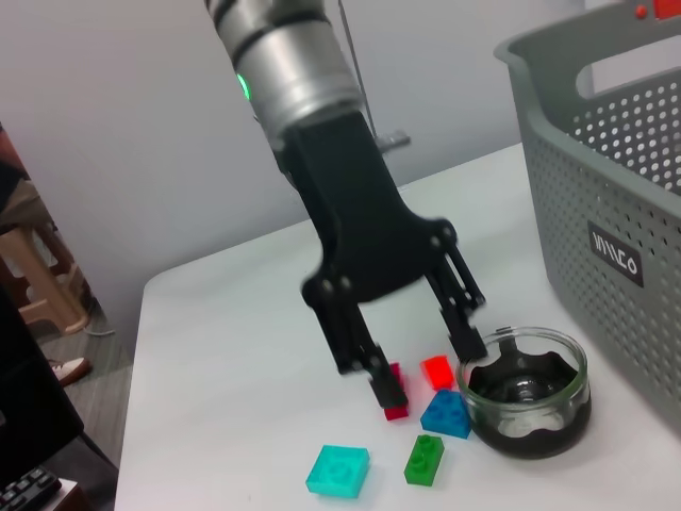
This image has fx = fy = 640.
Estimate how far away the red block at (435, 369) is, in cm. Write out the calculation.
Actual span ≈ 2.4 cm
Endpoints: (431, 357), (444, 389)
Span in pixels = sqrt((444 - 431)^2 + (389 - 357)^2) = 35 px
Distance = focal length * actual span / span in pixels = 640 * 2.4 / 35 = 43.9 cm
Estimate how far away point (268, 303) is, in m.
0.635
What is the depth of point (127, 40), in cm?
69.1
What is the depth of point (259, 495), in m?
0.422
